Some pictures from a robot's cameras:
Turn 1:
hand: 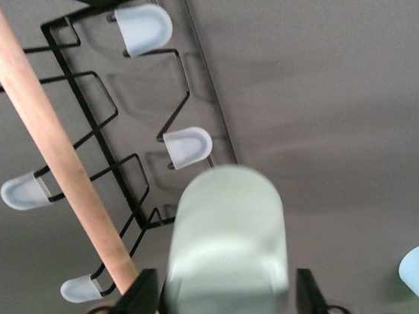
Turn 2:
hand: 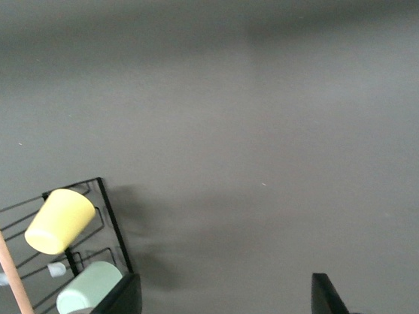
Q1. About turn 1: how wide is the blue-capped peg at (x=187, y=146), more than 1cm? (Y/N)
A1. Y.

